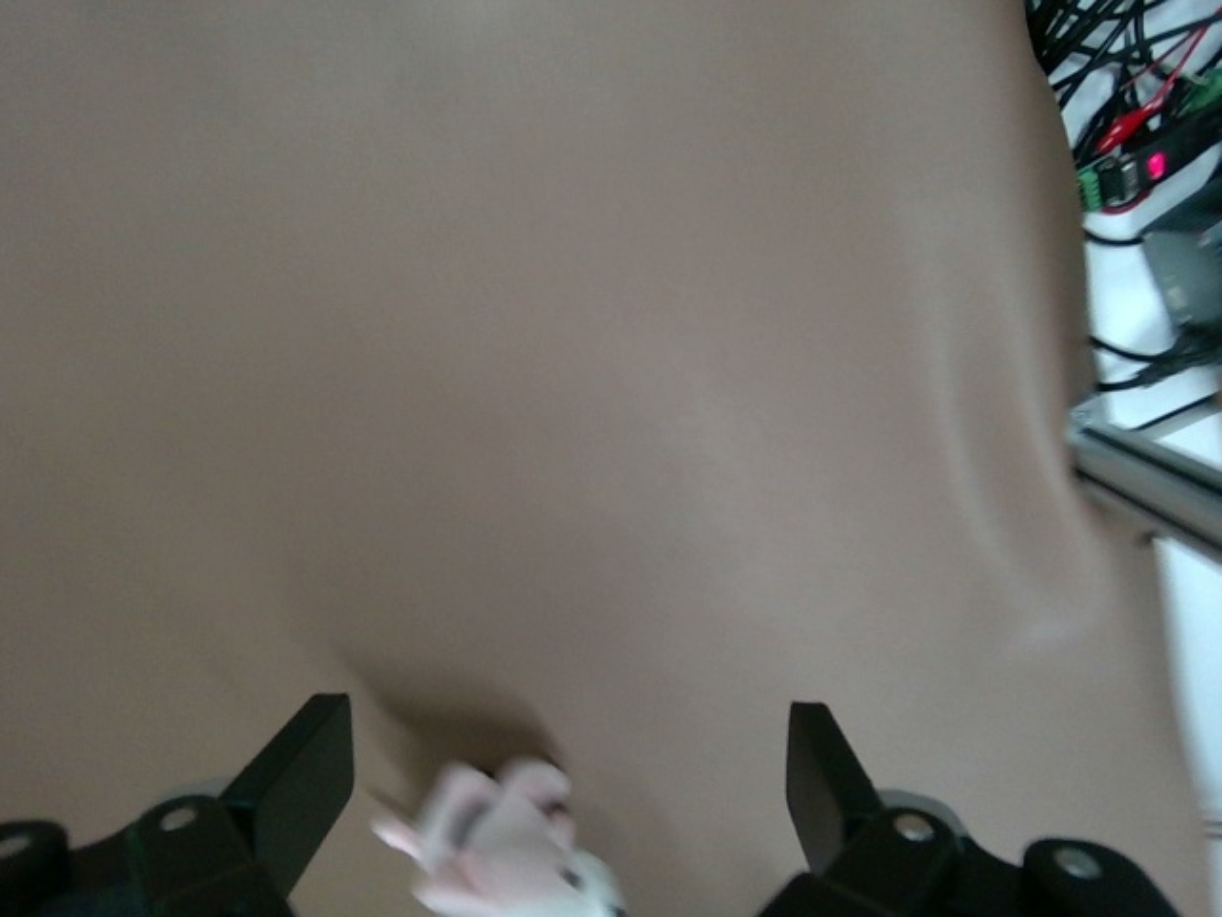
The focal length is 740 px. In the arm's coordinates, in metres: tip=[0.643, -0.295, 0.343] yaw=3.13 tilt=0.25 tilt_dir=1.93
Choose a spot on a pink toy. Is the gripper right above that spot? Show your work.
Pink toy: pixel (489, 841)
Where the gripper would land: (551, 398)
Error right in the picture: about -0.058 m
Error up in the picture: about -0.292 m
Picture right, in the arm's axes = (cos(yaw), sin(yaw)) = (cos(3.13), sin(3.13)) = (-1.000, 0.012)
Picture up, in the arm's axes = (-sin(yaw), cos(yaw)) = (-0.012, -1.000)
Move = error right * picture right + error up * picture up = -0.058 * (-1.000, 0.012) + (-0.292) * (-0.012, -1.000) = (0.062, 0.291) m
New position = tip + move = (0.643, -0.295) + (0.062, 0.291) = (0.705, -0.004) m
Length of the move = sqrt(0.062^2 + 0.291^2) = 0.298 m
Lined up (within 0.02 m)? 0.298 >= 0.02, so no
